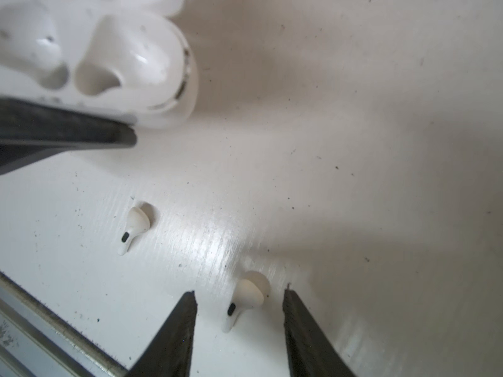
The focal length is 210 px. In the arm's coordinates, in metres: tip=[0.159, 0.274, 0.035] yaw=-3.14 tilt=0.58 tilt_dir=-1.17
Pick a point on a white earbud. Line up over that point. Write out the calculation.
White earbud: pixel (251, 291)
Spot straight below the gripper: (248, 282)
Offset right in the image: about 0.002 m
Offset up in the image: about -0.005 m
Image right, in the arm's axes = (cos(yaw), sin(yaw)) = (cos(-3.14), sin(-3.14)) = (-1.000, -0.002)
Image up, in the arm's axes = (-sin(yaw), cos(yaw)) = (0.002, -1.000)
Move = offset right * image right + offset up * image up = 0.002 * (-1.000, -0.002) + (-0.005) * (0.002, -1.000) = (-0.002, 0.005) m
Goal = tip + move = (0.159, 0.274) + (-0.002, 0.005) = (0.157, 0.279) m
Length of the move = sqrt((-0.002)^2 + 0.005^2) = 0.005 m
Lined up to begin with (within 0.02 m)? 0.005 < 0.02, so yes
